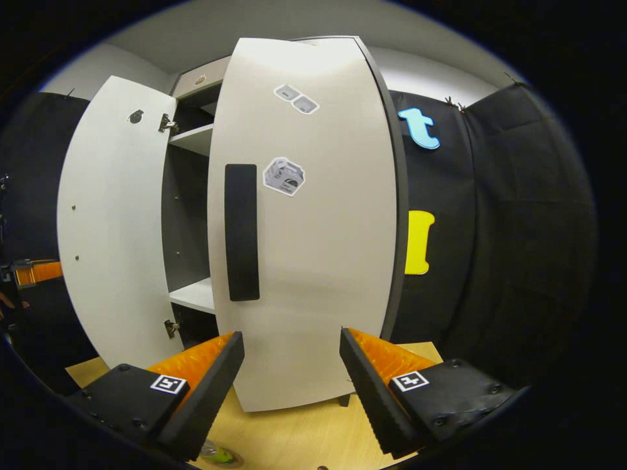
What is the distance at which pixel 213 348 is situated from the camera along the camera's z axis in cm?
10.5

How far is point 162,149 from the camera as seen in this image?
1.195ft

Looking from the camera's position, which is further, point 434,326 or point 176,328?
point 434,326

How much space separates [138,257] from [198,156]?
370 mm

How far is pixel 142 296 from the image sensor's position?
1.068 ft

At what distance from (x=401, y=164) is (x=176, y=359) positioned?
1.122 feet

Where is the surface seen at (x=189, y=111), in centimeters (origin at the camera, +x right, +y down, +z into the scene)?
(-34.4, -41.9, 42.9)

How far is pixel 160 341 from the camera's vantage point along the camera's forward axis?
13.83 inches

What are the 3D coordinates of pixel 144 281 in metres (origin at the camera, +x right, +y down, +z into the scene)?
(-0.369, 0.116, 0.337)

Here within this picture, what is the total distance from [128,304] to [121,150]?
0.370 meters

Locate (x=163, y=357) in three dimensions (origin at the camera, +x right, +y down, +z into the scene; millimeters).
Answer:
(-380, 368, 350)

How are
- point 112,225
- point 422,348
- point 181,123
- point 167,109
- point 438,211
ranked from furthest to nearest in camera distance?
point 438,211 > point 422,348 > point 181,123 > point 167,109 > point 112,225

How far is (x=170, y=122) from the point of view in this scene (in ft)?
1.190

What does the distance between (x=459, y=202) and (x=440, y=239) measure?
23.1 centimetres

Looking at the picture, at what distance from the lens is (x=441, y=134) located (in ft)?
2.679

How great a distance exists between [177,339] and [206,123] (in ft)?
2.474

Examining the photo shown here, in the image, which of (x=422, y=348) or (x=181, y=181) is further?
(x=422, y=348)

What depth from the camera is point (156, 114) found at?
1.026 ft

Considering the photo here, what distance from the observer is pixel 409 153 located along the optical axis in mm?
836

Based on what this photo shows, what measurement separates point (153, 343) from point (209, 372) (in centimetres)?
46.8

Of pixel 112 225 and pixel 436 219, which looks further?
pixel 436 219

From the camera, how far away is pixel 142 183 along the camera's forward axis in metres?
0.327

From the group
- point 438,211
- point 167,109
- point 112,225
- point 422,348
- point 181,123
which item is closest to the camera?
point 112,225
